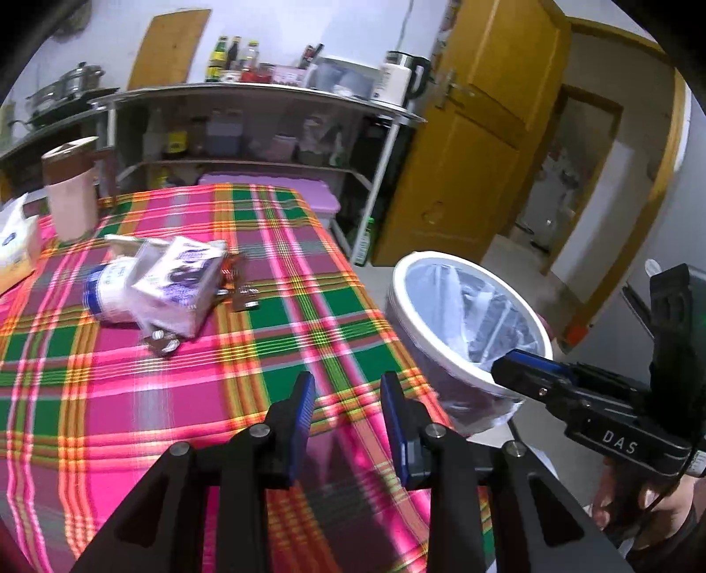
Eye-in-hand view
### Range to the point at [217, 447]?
approximately 7.1 cm

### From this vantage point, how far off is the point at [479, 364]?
approximately 42.1 cm

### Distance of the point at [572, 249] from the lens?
approximately 179.1 cm

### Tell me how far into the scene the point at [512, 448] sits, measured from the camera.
approximately 6.5 cm

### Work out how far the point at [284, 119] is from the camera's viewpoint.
approximately 100.8 cm

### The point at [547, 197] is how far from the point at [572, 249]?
approximately 112.5 cm

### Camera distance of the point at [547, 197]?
approximately 245.0 cm

